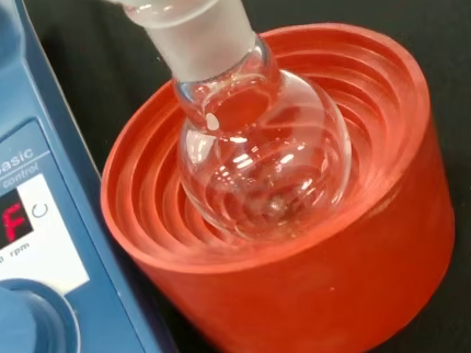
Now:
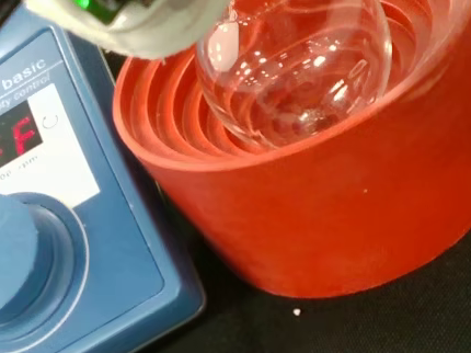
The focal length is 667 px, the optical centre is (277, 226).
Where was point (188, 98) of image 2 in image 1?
[168, 185]
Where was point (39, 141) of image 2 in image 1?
[30, 229]
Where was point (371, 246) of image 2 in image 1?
[336, 330]
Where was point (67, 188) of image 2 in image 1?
[57, 274]
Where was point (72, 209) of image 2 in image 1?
[64, 296]
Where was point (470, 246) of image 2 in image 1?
[420, 327]
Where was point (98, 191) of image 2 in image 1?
[87, 279]
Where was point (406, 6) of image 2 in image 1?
[362, 110]
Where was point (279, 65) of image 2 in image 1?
[254, 168]
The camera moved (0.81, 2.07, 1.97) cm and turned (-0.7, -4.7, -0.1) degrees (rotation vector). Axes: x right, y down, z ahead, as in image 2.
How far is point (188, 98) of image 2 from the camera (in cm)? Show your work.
Match in image 1: (168, 185)
Lens distortion: small
With the camera's turn undone = (168, 185) rotated by (0.7, 4.7, 0.1) degrees = (224, 177)
Parallax in y = 177 - 98 = 79 px
Pixels from centre = 177 - 226 = -49 px
Depth = (focal length * move down - pixels from centre * move ahead) / parallax = (667 * 2.07 - (-49) * 1.97) / 79 = (1380.69 - (-96.53)) / 79 = 1477.22 / 79 = 18.7 cm
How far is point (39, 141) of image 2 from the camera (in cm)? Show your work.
Match in image 1: (30, 229)
Lens distortion: small
With the camera's turn undone = (30, 229) rotated by (0.7, 4.7, 0.1) degrees = (91, 221)
Parallax in y = 221 - 141 = 80 px
Pixels from centre = 221 - 226 = -5 px
Depth = (focal length * move down - pixels from centre * move ahead) / parallax = (667 * 2.07 - (-5) * 1.97) / 80 = (1380.69 - (-9.85)) / 80 = 1390.54 / 80 = 17.4 cm
